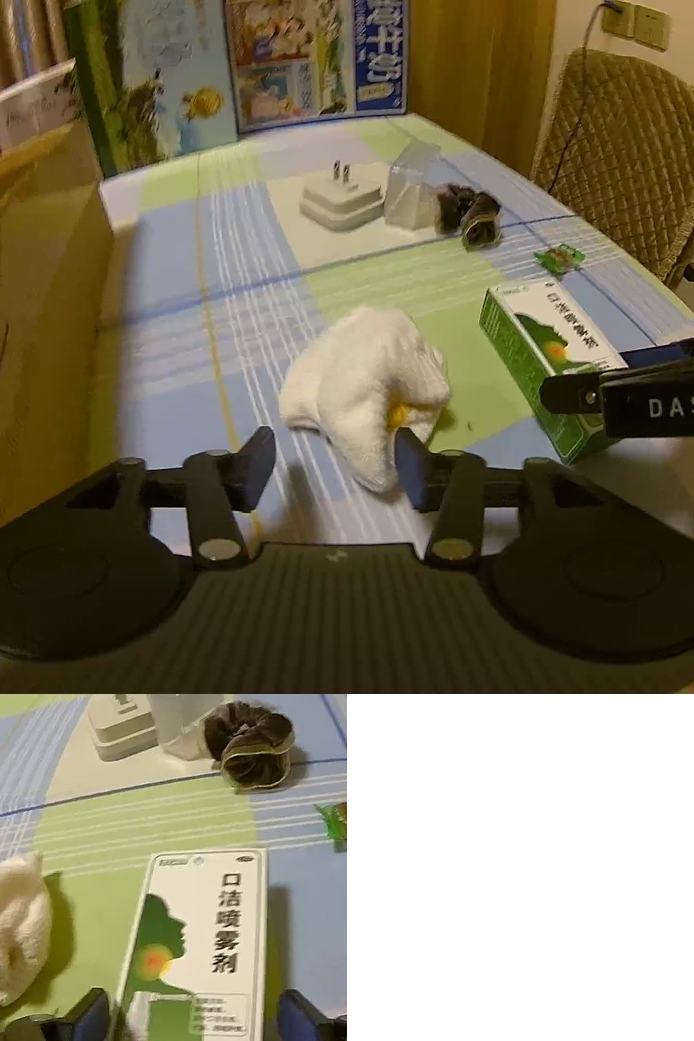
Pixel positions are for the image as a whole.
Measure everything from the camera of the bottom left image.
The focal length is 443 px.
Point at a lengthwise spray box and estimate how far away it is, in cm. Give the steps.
Location: (195, 974)
Endpoints: (124, 968), (264, 977)
Span in pixels = √((264 − 124)² + (977 − 968)²) = 140 px
True span ≈ 4.9 cm
Distance = focal length × true span / span in pixels = 443 × 4.9 / 140 = 15.5 cm
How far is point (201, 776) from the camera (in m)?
0.296
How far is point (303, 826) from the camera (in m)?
0.250
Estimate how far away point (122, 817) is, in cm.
28.4
